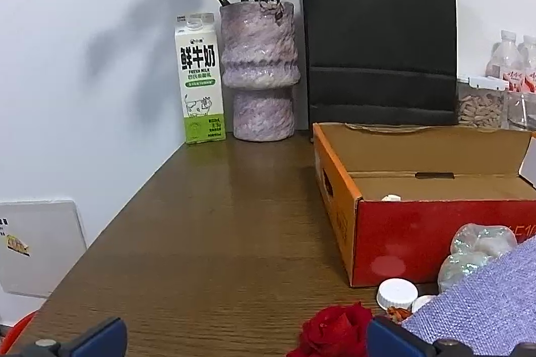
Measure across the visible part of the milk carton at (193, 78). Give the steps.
Physical span ≈ 7.0 cm
Edge pixels: (179, 80), (220, 76)
Apparent span = √((220 − 179)² + (80 − 76)²) = 41 px
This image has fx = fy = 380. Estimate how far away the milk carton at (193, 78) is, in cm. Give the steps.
Depth = focal length × physical span ÷ apparent span = 380 × 7.0 ÷ 41 = 64.9 cm
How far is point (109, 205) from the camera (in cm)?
87.3
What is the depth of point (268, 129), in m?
0.62
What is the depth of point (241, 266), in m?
0.31
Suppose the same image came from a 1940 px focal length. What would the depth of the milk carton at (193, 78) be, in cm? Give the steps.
Depth = focal length × physical span ÷ apparent span = 1940 × 7.0 ÷ 41 = 331.2 cm
